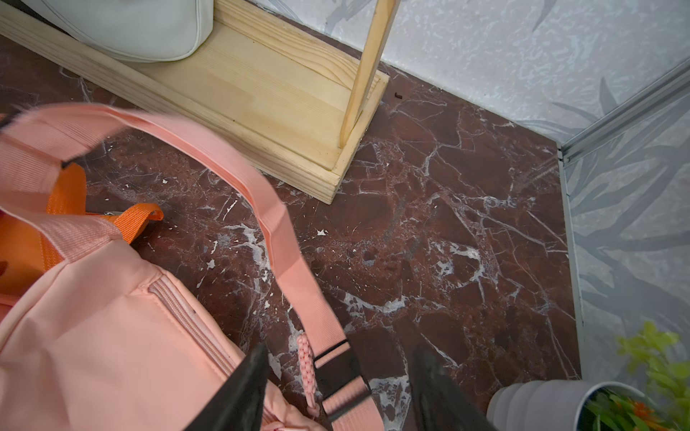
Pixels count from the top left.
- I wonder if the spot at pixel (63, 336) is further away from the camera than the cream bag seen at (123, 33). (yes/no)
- no
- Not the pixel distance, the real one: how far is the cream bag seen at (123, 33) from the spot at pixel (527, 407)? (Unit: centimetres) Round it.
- ~65 cm
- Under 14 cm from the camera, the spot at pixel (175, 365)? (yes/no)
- no
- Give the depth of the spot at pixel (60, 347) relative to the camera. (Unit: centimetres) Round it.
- About 17 cm.
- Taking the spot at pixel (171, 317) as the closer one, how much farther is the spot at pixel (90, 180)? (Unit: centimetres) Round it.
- The spot at pixel (90, 180) is 10 cm farther back.
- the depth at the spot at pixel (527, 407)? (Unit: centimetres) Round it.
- 24 cm.
